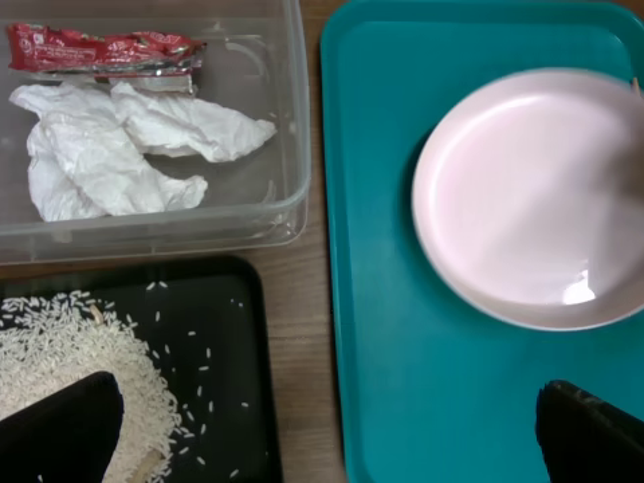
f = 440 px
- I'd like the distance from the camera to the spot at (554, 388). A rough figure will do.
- about 9 centimetres
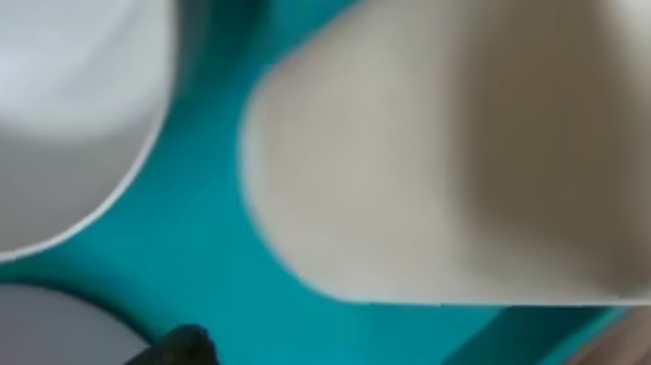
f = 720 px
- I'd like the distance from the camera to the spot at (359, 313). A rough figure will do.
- about 21 centimetres
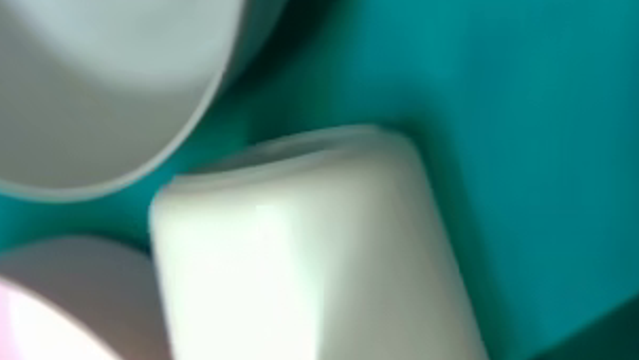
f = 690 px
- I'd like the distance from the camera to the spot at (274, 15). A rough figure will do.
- about 15 centimetres
